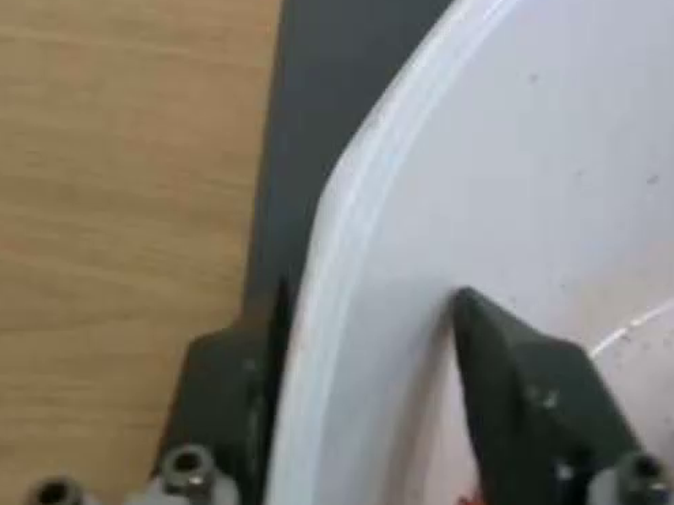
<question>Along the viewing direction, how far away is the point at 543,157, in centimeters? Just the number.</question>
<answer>14.5</answer>
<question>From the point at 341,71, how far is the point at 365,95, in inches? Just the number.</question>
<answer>0.6</answer>
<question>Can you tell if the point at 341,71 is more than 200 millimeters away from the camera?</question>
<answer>yes</answer>
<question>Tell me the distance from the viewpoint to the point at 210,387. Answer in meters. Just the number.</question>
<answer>0.101</answer>
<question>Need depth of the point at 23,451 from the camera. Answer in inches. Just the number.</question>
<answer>7.0</answer>
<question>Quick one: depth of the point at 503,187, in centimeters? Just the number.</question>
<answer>13.9</answer>
